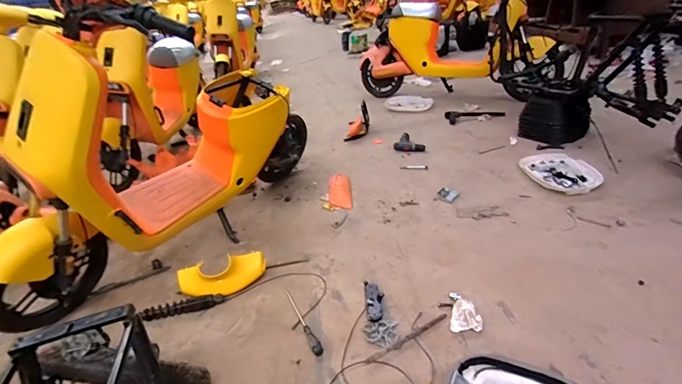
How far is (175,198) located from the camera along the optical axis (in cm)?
139.8

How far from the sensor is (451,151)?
7.029 ft

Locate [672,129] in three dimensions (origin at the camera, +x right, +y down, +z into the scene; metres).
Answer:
(1.697, -0.318, 1.934)

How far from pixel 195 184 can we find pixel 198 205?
0.09 metres

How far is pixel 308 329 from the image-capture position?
3.708 feet

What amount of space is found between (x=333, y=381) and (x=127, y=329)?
529mm

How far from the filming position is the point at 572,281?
1.20 meters

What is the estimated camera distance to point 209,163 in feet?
5.08

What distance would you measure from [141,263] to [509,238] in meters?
1.46

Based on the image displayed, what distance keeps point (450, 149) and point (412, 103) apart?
32.81 inches

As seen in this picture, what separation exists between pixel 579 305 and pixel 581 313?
3.5 centimetres

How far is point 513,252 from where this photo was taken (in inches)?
52.42

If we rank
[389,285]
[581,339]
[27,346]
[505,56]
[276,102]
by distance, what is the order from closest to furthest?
[27,346] → [581,339] → [389,285] → [276,102] → [505,56]

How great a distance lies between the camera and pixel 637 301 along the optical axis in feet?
3.64

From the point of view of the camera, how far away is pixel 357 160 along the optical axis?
7.101ft

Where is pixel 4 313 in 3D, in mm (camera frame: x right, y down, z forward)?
(-1011, 365, 1137)

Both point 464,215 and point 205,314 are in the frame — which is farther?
point 464,215

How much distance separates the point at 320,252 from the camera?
1473mm

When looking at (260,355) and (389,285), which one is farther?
(389,285)

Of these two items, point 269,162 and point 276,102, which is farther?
point 269,162

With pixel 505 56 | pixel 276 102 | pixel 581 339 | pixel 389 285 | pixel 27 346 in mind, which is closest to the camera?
pixel 27 346

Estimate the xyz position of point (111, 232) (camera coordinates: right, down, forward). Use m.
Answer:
(-0.699, 0.122, 1.152)

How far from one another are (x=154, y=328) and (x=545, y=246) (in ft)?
4.47
